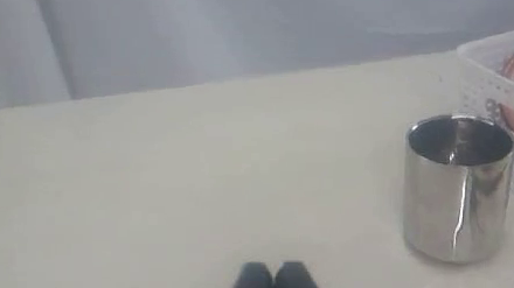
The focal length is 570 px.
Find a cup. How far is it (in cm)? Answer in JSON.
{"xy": [457, 189], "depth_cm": 34.1}
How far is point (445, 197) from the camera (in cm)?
34.6
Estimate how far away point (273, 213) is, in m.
0.440
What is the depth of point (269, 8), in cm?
91.5
